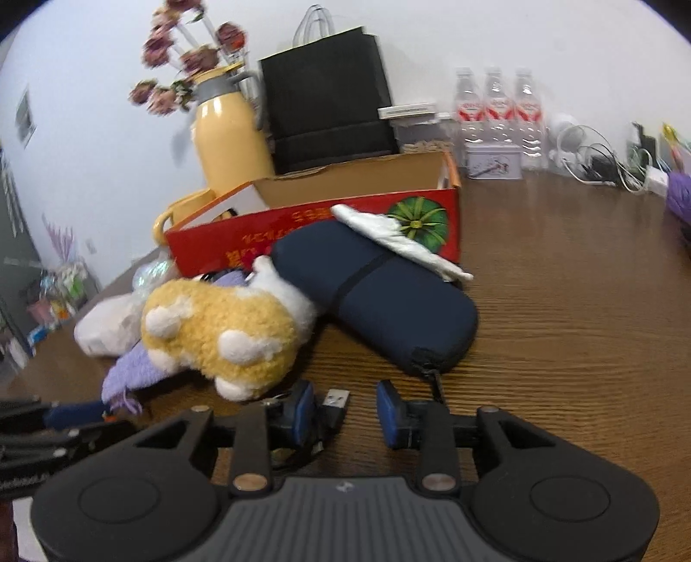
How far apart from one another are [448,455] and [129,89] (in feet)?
4.21

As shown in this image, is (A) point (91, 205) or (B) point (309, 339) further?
(A) point (91, 205)

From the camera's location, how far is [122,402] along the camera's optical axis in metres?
0.18

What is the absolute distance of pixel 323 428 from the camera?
156 mm

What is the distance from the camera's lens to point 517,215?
34.9 cm

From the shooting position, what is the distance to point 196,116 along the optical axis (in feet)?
1.62

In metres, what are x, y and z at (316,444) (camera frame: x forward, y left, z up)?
(0.150, 0.015, -0.066)

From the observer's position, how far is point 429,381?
166mm

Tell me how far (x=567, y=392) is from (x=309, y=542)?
0.16 meters

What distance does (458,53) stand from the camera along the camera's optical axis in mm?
476

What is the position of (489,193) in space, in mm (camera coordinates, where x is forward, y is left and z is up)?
(432, -219, 180)

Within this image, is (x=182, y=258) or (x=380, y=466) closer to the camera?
(x=380, y=466)

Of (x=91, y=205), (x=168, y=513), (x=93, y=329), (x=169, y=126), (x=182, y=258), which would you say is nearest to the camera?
(x=168, y=513)

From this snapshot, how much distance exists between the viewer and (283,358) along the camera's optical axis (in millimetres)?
173

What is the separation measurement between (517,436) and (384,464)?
80mm

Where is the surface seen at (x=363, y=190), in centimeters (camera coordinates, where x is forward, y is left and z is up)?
(47.3, -2.6, 18.7)

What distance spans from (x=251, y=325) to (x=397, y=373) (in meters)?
0.09

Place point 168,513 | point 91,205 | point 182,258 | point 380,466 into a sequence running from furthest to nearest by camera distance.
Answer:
point 91,205 → point 182,258 → point 380,466 → point 168,513

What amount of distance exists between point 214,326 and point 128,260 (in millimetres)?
1442

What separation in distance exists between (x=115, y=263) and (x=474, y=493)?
1.72 metres

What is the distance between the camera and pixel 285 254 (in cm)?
20.3

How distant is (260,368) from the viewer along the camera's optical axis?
163 mm
